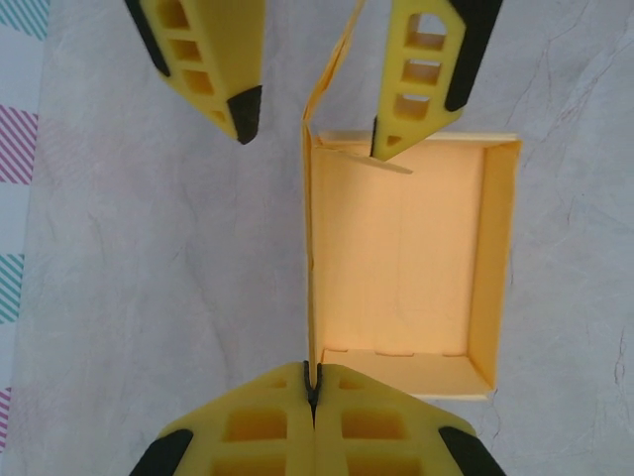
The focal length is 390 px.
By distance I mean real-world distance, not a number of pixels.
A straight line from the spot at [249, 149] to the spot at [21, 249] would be thirty-six centimetres long.
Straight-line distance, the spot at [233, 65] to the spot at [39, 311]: forty-eight centimetres.
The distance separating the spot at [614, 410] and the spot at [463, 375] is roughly nine centimetres.
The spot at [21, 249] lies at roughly forty-nine centimetres from the camera.
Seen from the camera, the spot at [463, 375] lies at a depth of twenty-three centimetres.
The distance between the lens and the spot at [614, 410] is twenty-three centimetres.
